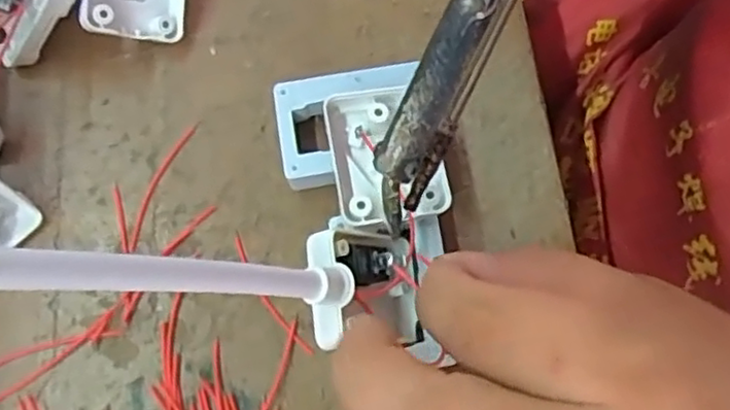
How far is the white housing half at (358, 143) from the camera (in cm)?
24.3
